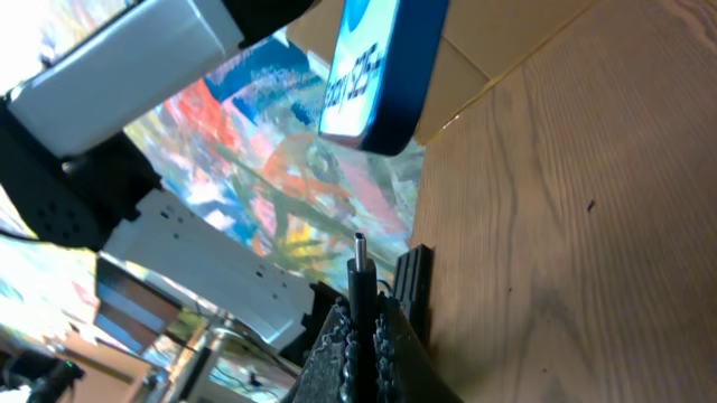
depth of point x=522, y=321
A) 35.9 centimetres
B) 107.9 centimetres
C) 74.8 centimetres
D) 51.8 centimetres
A
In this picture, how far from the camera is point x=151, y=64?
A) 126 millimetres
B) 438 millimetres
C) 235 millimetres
C
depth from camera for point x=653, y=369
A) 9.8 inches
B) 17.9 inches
A
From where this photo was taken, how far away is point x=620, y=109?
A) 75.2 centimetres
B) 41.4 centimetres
B
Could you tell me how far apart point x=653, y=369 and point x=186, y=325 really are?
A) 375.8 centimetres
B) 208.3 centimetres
B
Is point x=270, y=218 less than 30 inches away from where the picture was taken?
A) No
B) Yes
A
